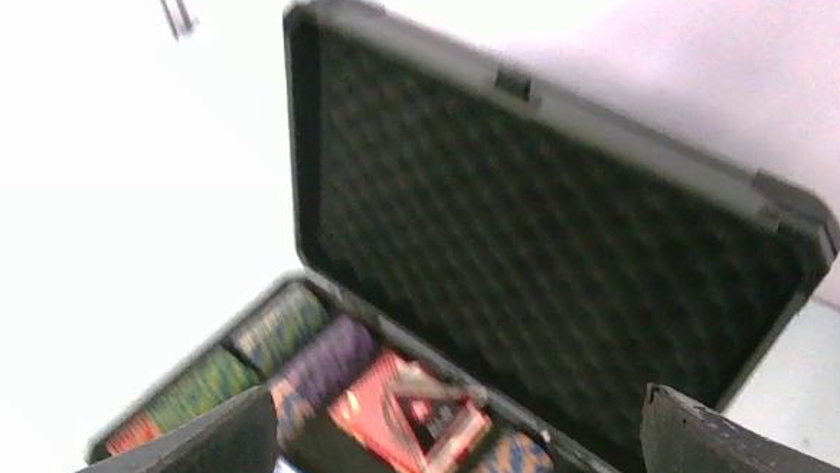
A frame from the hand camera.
you're the gripper. is the case @ (571, 260) less than 20 inches from your fingertips?
A: Yes B: No
-> A: Yes
